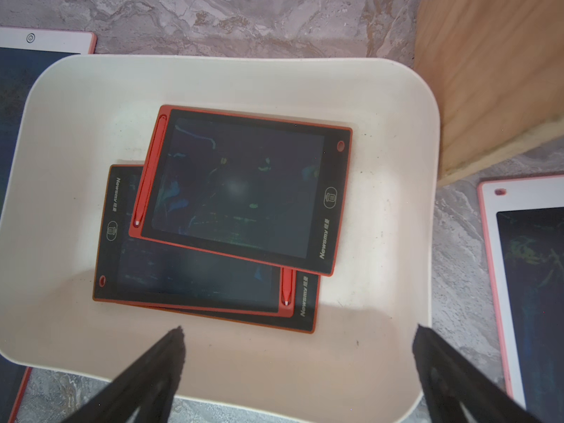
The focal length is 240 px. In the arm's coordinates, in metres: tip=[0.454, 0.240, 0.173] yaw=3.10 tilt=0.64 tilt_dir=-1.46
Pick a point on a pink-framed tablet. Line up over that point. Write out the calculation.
Pink-framed tablet: pixel (559, 224)
Going straight down, the gripper lands at: (315, 288)
Error right in the picture ≈ 0.231 m
Error up in the picture ≈ 0.059 m
Picture right, in the arm's axes = (cos(yaw), sin(yaw)) = (cos(3.10), sin(3.10)) = (-0.999, 0.042)
Picture up, in the arm's axes = (-sin(yaw), cos(yaw)) = (-0.042, -0.999)
Move = error right · picture right + error up · picture up = 0.231 · (-0.999, 0.042) + 0.059 · (-0.042, -0.999) = (-0.233, -0.049) m
New position = tip + move = (0.454, 0.240) + (-0.233, -0.049) = (0.221, 0.191) m
Distance to move = √((-0.233)² + (-0.049)²) = 0.238 m
Lined up before moving (within 0.02 m)? 0.238 ≥ 0.02, so no
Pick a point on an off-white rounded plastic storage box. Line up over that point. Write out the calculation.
Off-white rounded plastic storage box: pixel (341, 373)
Going straight down, the gripper lands at: (315, 288)
Error right in the picture ≈ 0.024 m
Error up in the picture ≈ -0.073 m
Picture right, in the arm's axes = (cos(yaw), sin(yaw)) = (cos(3.10), sin(3.10)) = (-0.999, 0.042)
Picture up, in the arm's axes = (-sin(yaw), cos(yaw)) = (-0.042, -0.999)
Move = error right · picture right + error up · picture up = 0.024 · (-0.999, 0.042) + (-0.073) · (-0.042, -0.999) = (-0.021, 0.074) m
New position = tip + move = (0.454, 0.240) + (-0.021, 0.074) = (0.433, 0.314) m
Distance to move = √((-0.021)² + 0.074²) = 0.077 m
Lined up before moving (within 0.02 m)? 0.077 ≥ 0.02, so no
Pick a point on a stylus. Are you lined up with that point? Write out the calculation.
Stylus: pixel (150, 163)
Going straight down, the gripper lands at: (315, 288)
Error right in the picture ≈ -0.183 m
Error up in the picture ≈ 0.124 m
Picture right, in the arm's axes = (cos(yaw), sin(yaw)) = (cos(3.10), sin(3.10)) = (-0.999, 0.042)
Picture up, in the arm's axes = (-sin(yaw), cos(yaw)) = (-0.042, -0.999)
Move = error right · picture right + error up · picture up = -0.183 · (-0.999, 0.042) + 0.124 · (-0.042, -0.999) = (0.178, -0.132) m
New position = tip + move = (0.454, 0.240) + (0.178, -0.132) = (0.632, 0.108) m
Distance to move = √(0.178² + (-0.132)²) = 0.222 m
Lined up (within 0.02 m)? 0.222 ≥ 0.02, so no
